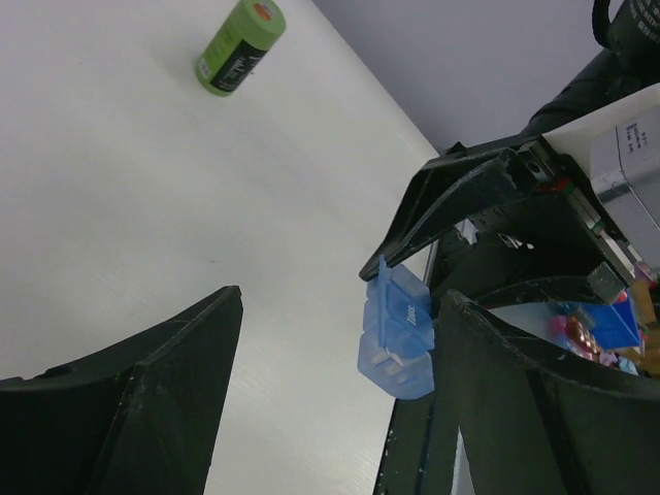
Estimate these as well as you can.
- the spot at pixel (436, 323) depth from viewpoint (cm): 24.7
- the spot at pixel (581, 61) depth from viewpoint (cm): 65.2
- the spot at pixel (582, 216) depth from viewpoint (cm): 17.5
